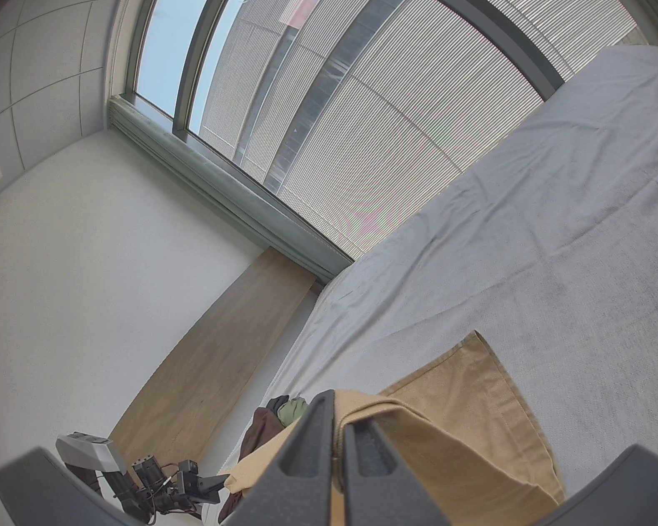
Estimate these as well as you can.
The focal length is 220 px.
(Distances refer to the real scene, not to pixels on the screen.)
How far is the spot at (495, 387) to the spot at (356, 219)? Roughly is fine. Reply in plain English.
Best guess: 45 in.

depth of the spot at (489, 289) relative to the spot at (464, 383), how much more
Roughly is fine. Reply in plain English.
3 in farther.

Depth estimate for the spot at (506, 377), please. Roughly is fine. Reply in plain English.
About 7 in.

